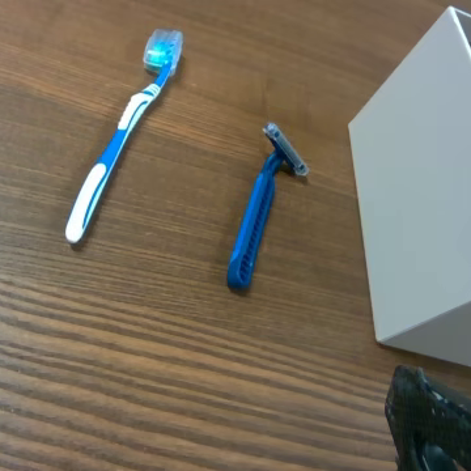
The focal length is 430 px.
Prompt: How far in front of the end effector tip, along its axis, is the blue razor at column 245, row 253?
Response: The blue razor at column 245, row 253 is 5.2 inches ahead.

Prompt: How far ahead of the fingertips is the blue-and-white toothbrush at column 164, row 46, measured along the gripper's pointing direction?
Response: About 10.2 inches along the axis.

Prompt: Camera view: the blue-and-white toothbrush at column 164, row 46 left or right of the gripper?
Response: Left, judging by the image.

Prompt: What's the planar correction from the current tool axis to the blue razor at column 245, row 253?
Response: Move the gripper 1.3 inches to the right and 1.5 inches down.

